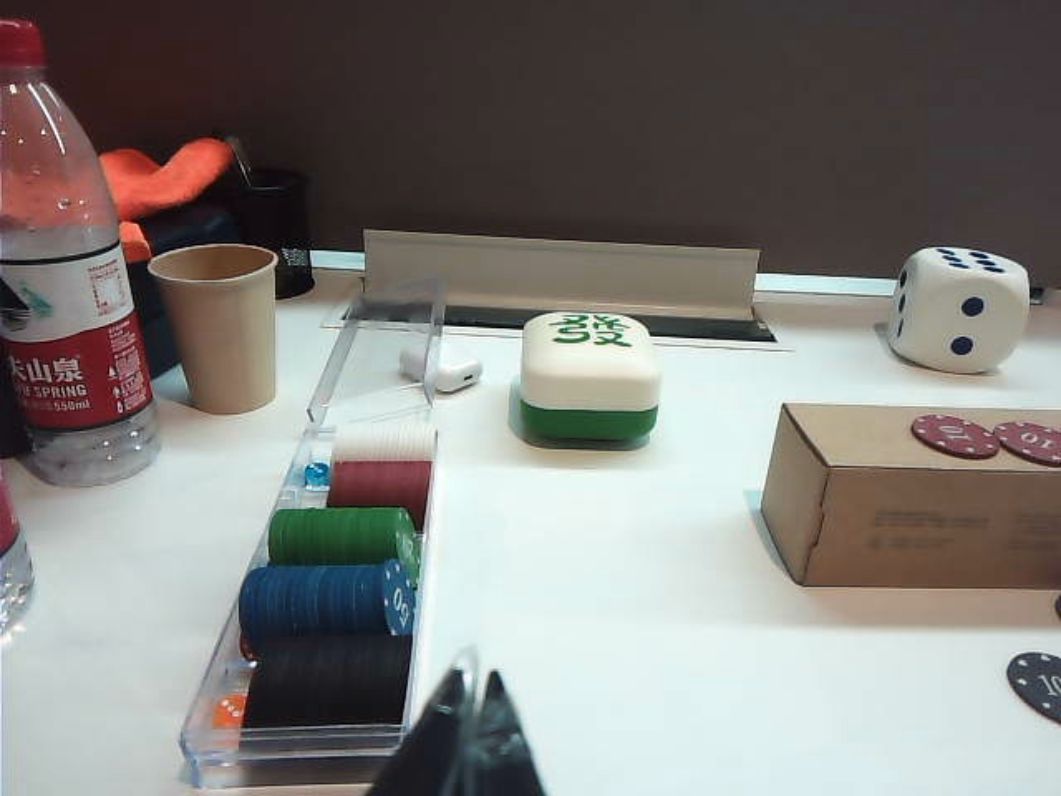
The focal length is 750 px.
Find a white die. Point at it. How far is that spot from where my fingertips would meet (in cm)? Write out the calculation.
Where the fingertips would meet: at (471, 701), depth ~ 9.5 cm
White die: at (959, 302), depth ~ 57.6 cm
Ahead = object depth - fingertip depth = 57.6 - 9.5 = 48.1 cm
Right of the fingertips ~ 32.5 cm
Down from the fingertips ~ -11.2 cm
Distance = sqrt(ahead**2 + right**2 + down**2) = sqrt(48.1**2 + 32.5**2 + (-11.2)**2) = 59.1 cm
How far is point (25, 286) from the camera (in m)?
0.353
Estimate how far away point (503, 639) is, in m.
0.323
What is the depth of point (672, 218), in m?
0.724
